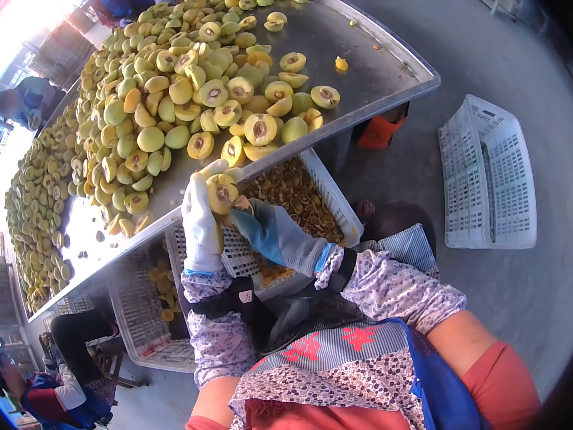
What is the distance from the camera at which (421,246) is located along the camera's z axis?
28.0cm

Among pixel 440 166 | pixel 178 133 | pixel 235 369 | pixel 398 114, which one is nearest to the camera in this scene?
pixel 235 369

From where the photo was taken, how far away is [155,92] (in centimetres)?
33.2

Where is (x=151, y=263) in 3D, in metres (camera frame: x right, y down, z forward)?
(-0.571, 0.214, 0.799)

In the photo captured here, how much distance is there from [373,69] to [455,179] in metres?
0.495

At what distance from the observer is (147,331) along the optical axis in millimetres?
650

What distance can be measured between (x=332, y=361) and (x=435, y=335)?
0.129 m

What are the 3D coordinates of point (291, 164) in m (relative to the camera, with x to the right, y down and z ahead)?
(0.018, -0.160, 0.696)

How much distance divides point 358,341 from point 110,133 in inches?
24.19

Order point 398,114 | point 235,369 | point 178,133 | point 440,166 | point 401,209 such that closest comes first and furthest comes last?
1. point 235,369
2. point 401,209
3. point 178,133
4. point 398,114
5. point 440,166

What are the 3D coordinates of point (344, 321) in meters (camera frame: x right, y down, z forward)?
(0.100, 0.179, 0.333)

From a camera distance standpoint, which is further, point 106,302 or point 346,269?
point 106,302

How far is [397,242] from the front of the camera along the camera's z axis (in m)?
0.292

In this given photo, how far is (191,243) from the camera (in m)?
0.289

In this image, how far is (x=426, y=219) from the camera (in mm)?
315

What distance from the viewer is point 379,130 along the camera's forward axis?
0.623m

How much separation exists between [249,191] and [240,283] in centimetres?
40.2

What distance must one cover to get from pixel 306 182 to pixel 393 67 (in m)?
0.448

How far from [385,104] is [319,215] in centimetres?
44.5

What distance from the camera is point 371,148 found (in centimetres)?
74.4

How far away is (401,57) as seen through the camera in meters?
0.379

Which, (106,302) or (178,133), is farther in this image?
(106,302)

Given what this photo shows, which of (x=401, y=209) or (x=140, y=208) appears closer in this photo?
(x=401, y=209)
